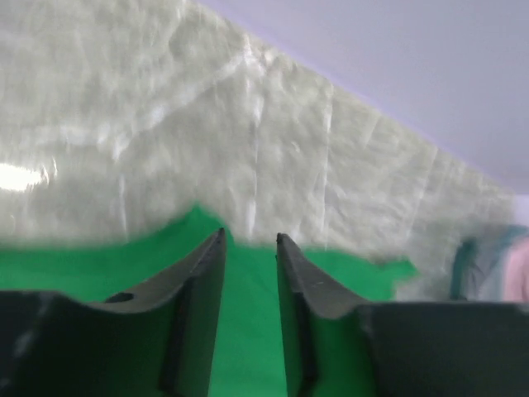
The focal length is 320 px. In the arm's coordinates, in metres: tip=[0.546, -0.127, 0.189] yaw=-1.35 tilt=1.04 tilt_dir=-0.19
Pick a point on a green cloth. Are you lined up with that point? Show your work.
Green cloth: at (249, 367)
Where the gripper would land if lowered straight down: (150, 223)
Offset right in the image: about 0.104 m
Offset up in the image: about -0.153 m
Image right, in the arm's axes = (cos(yaw), sin(yaw)) = (cos(-1.35), sin(-1.35)) = (0.219, -0.976)
Image up, in the arm's axes = (-sin(yaw), cos(yaw)) = (0.976, 0.219)
Move = offset right * image right + offset up * image up = 0.104 * (0.219, -0.976) + (-0.153) * (0.976, 0.219) = (-0.127, -0.135) m
Goal = tip + move = (0.546, -0.127) + (-0.127, -0.135) = (0.419, -0.262) m
Length of the move = sqrt((-0.127)^2 + (-0.135)^2) = 0.185 m
Lined up (within 0.02 m)? 0.185 >= 0.02, so no
